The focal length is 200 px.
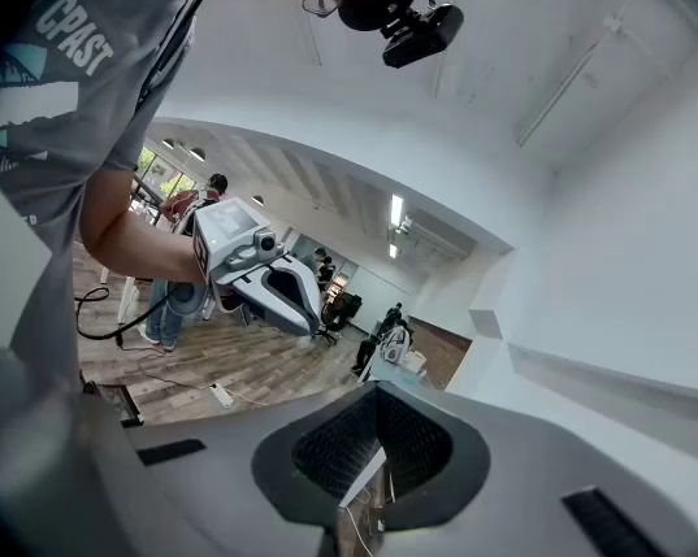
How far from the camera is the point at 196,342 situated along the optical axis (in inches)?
68.84

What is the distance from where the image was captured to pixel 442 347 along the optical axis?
2.278 m

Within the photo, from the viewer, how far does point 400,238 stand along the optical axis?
4.091m

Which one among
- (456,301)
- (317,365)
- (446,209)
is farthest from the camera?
(317,365)

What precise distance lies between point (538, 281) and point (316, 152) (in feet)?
6.400

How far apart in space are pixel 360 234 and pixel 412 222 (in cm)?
238.9

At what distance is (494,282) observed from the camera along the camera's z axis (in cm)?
118.4

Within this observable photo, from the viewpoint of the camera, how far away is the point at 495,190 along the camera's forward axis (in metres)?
1.183

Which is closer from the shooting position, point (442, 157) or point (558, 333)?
point (558, 333)

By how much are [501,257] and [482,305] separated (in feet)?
1.475

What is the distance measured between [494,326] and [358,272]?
4.304 meters

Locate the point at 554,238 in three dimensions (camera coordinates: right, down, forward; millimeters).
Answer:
(1362, -304, 900)

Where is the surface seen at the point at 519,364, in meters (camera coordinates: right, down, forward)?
(1.057, 0.535, 0.893)

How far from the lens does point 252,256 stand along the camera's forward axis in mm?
216

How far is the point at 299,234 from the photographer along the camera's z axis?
5.638 meters

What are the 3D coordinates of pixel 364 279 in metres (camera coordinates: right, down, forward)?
(0.410, 0.032, 5.205)

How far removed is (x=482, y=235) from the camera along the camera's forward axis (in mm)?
1237

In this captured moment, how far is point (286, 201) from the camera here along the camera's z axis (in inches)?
230.71

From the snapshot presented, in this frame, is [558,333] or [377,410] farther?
[558,333]

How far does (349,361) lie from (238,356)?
2.065 metres

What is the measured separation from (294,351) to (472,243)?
3325 mm

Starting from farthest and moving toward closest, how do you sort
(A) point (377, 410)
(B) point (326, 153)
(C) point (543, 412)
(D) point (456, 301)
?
(D) point (456, 301) → (B) point (326, 153) → (C) point (543, 412) → (A) point (377, 410)

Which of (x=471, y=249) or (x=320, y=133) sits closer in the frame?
(x=320, y=133)
